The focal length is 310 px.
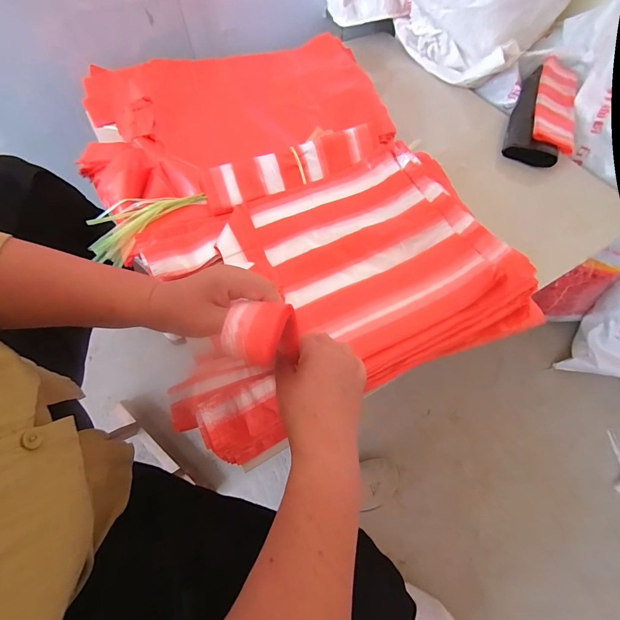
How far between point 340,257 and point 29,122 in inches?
31.14

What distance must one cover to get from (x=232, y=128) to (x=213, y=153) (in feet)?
0.26

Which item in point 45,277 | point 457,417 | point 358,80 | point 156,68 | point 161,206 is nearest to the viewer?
point 45,277

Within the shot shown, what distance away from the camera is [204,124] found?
22.86 inches

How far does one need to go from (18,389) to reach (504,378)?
3.114 ft

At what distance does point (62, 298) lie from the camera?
284mm

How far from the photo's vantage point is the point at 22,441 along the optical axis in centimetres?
23.6

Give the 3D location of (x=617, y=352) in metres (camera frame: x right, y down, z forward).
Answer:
(0.725, 0.099, 0.741)

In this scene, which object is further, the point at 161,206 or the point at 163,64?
the point at 163,64

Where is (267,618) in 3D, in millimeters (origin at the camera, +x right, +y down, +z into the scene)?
(-28, 202, 206)

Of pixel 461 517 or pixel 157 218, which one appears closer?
pixel 157 218

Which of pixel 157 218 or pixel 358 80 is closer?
pixel 157 218

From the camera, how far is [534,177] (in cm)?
61.1

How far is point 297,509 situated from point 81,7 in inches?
37.36

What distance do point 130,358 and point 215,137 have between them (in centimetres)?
62.8

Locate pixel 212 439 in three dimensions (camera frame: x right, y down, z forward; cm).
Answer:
(-10.6, 14.1, 34.0)

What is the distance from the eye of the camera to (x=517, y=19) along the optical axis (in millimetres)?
640

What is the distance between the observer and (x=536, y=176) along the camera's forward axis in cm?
60.8

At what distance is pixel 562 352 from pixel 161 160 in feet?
3.48

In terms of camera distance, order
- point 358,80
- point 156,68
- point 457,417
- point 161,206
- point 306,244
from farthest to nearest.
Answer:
point 457,417, point 156,68, point 358,80, point 161,206, point 306,244

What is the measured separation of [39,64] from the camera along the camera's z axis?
0.65m

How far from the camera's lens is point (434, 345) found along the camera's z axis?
0.40 m

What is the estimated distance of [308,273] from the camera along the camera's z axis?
0.45m
